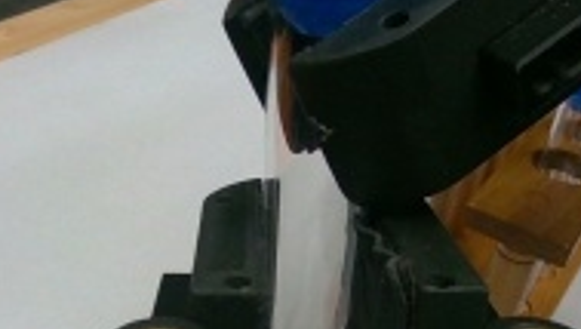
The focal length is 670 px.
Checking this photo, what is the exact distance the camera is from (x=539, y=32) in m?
0.08

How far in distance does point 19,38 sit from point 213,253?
1.692ft

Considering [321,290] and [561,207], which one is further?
[561,207]

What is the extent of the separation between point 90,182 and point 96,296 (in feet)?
0.29

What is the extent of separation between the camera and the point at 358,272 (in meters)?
0.09

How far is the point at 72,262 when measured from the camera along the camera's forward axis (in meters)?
0.30

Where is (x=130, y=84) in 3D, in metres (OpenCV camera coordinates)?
(-0.109, -0.054, 0.451)

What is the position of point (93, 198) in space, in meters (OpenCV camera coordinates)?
(-0.104, 0.018, 0.346)

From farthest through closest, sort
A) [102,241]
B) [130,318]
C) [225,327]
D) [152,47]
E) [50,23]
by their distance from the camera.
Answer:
1. [50,23]
2. [152,47]
3. [102,241]
4. [130,318]
5. [225,327]

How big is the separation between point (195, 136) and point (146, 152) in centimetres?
3.3

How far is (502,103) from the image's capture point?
0.278 ft

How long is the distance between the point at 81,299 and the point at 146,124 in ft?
0.49

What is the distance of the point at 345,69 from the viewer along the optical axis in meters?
0.07

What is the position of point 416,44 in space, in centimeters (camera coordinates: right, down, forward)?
(1.2, -1.1, 6.6)

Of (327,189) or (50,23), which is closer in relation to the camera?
(327,189)

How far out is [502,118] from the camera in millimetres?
87

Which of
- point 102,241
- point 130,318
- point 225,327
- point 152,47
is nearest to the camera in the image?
point 225,327

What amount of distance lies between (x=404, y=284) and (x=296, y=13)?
0.105ft

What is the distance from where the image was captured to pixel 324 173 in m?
0.07

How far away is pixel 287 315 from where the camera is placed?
0.282ft

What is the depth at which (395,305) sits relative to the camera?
77mm

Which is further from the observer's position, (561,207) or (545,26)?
(561,207)

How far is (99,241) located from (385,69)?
0.28m
